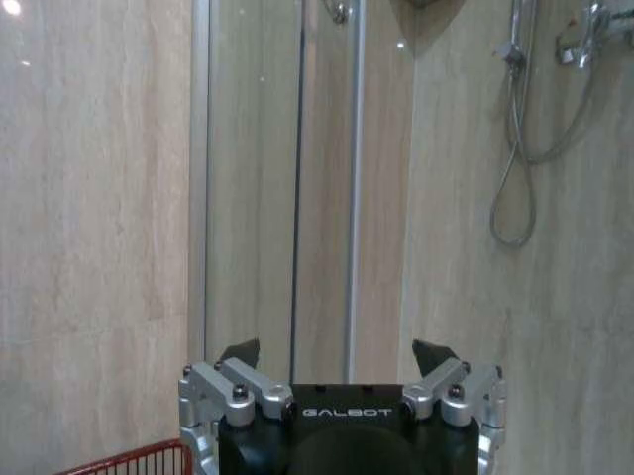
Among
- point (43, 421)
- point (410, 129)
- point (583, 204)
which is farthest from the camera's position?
point (410, 129)

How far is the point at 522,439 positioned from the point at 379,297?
0.553 m

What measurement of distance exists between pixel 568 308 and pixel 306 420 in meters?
1.038

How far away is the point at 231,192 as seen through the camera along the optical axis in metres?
0.803

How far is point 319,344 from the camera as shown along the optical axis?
1068 millimetres

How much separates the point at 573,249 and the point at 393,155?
599mm

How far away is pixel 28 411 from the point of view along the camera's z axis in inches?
24.00

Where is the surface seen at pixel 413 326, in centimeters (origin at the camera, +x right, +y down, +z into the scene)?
(36.1, 24.3, 126.3)

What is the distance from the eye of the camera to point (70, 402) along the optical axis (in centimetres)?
64.7

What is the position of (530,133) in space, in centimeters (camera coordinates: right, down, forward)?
(62.8, -24.8, 96.6)

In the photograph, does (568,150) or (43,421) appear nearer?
(43,421)

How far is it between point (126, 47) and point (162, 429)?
0.643m

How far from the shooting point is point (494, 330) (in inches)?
41.05

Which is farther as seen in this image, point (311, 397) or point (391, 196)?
point (391, 196)

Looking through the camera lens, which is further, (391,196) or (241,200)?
(391,196)

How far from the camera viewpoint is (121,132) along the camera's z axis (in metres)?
0.665

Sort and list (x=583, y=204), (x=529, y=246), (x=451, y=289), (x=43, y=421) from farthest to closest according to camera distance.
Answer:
1. (x=451, y=289)
2. (x=529, y=246)
3. (x=583, y=204)
4. (x=43, y=421)

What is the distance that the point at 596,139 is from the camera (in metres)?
0.852

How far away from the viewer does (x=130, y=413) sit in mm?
715

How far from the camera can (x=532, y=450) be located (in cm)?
96.7

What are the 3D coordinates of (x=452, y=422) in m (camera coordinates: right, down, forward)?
(0.055, 0.057, 0.136)

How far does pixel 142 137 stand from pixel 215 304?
0.323m

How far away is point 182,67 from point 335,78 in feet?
1.555
